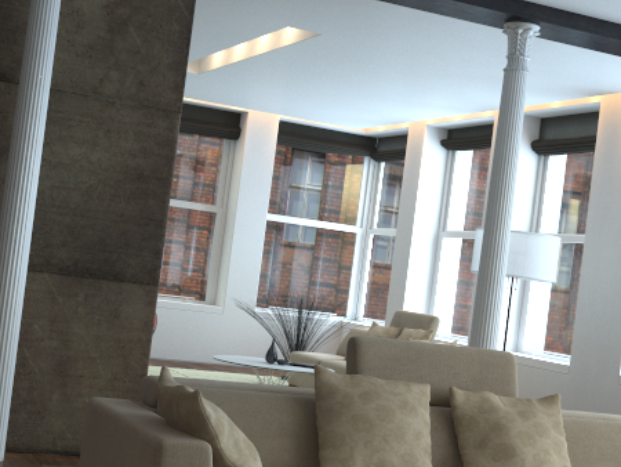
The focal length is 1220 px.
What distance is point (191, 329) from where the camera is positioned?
14217 mm

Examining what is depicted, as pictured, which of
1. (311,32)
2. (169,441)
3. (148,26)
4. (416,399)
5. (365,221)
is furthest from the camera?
(365,221)

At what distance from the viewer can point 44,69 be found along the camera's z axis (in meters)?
6.47

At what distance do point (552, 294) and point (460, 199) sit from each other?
2.22m

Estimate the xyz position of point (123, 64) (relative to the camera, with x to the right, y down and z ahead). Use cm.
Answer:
(-106, -96, 693)

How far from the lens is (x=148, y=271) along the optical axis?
7014mm

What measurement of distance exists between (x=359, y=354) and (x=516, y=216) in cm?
729

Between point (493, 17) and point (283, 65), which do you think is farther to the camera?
point (283, 65)

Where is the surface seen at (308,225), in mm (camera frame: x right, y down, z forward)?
(-25, -94, 15133)

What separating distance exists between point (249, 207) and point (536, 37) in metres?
6.50

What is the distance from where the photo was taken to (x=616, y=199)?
10.3m

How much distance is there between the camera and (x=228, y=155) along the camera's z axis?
14.7 metres

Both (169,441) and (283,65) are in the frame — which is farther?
(283,65)

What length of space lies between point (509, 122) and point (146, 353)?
104 inches

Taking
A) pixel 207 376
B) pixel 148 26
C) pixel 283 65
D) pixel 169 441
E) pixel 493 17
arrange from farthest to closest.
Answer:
pixel 207 376 → pixel 283 65 → pixel 493 17 → pixel 148 26 → pixel 169 441

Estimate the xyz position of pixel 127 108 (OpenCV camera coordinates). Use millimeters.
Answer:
(-1036, -708, 6950)

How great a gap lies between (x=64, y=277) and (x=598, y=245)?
17.4 feet

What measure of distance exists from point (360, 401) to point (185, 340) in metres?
9.65

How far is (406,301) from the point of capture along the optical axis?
1360cm

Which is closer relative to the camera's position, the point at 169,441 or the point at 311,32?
the point at 169,441

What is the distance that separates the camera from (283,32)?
396 inches

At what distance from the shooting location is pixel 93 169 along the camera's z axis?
22.6ft

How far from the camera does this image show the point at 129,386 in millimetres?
6980
